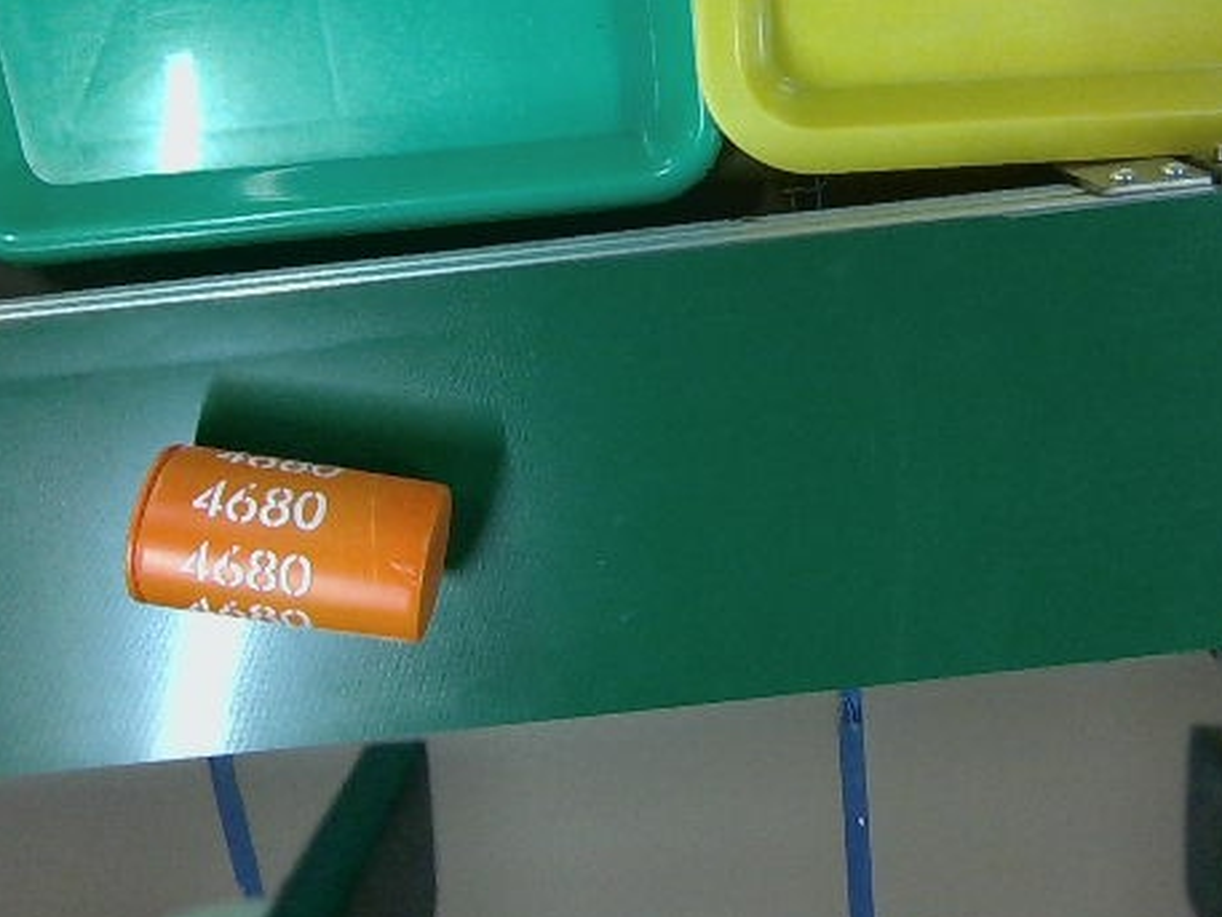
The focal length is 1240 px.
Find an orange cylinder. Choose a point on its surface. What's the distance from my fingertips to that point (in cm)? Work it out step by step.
Where the fingertips would meet: pixel (800, 760), depth: about 16.0 cm
Orange cylinder: pixel (260, 538), depth: about 34.8 cm
Forward = object depth - fingertip depth = 34.8 - 16.0 = 18.8 cm
Right of the fingertips: about -13.7 cm
Down from the fingertips: about 0.6 cm
Distance = sqrt(forward^2 + right^2 + down^2) = sqrt(18.8^2 + (-13.7)^2 + 0.6^2) = 23.3 cm
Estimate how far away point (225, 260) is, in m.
0.41
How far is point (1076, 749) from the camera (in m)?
0.49
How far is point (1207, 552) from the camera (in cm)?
38.6
